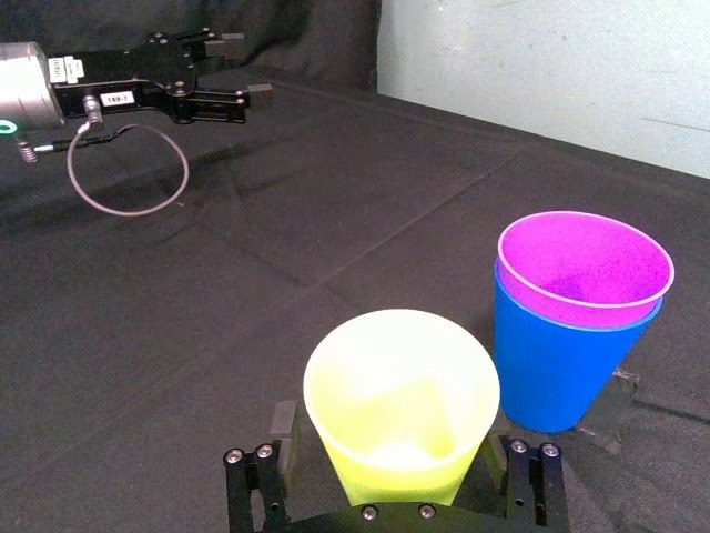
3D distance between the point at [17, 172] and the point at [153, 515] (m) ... 0.476
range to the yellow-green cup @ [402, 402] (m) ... 0.185
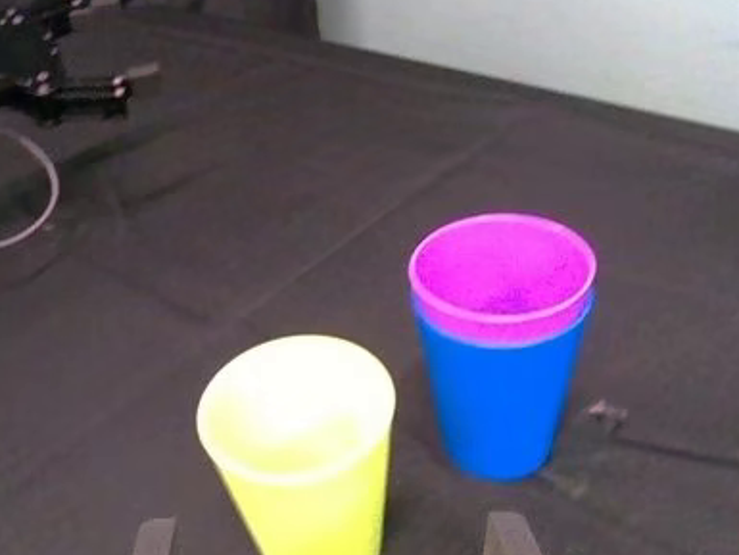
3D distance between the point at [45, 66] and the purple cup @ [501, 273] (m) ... 0.293
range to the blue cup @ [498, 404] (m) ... 0.279
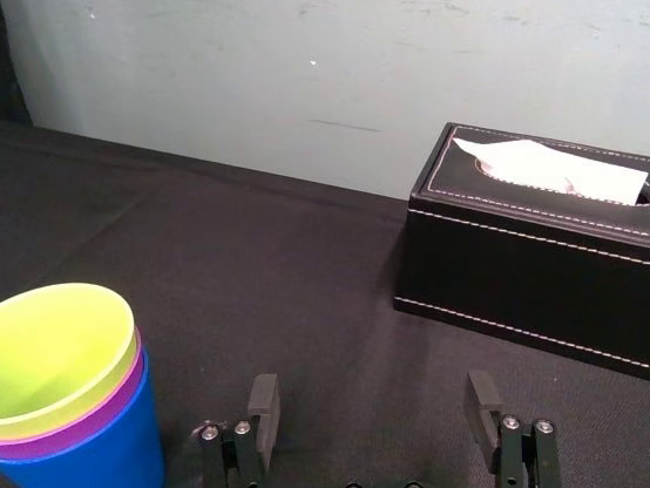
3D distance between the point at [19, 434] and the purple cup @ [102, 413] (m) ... 0.024
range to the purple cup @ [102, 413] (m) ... 0.162
